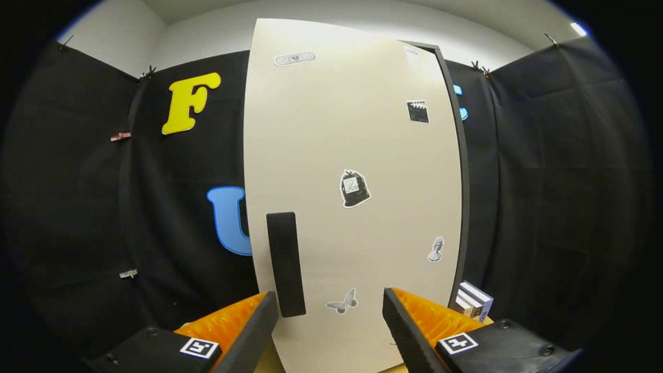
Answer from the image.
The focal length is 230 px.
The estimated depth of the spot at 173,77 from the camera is 0.745 m.
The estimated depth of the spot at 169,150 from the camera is 0.740 m.
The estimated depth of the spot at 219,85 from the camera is 0.764 m.
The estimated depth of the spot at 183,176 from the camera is 0.744 m.
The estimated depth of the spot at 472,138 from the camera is 0.895 m.
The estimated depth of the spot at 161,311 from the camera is 0.634 m.
